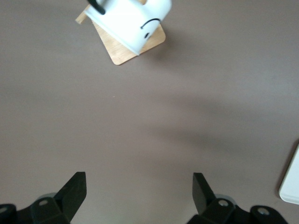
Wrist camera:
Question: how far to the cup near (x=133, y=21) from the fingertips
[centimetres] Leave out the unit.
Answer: 19.0

